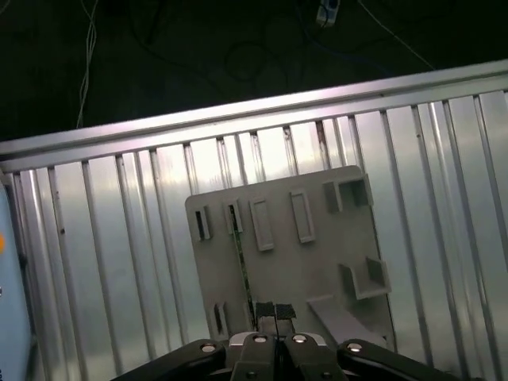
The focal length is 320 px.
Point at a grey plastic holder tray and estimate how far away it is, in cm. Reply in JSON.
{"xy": [305, 226], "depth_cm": 35.2}
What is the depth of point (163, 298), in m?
0.360
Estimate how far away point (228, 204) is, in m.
0.335
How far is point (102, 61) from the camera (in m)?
1.183
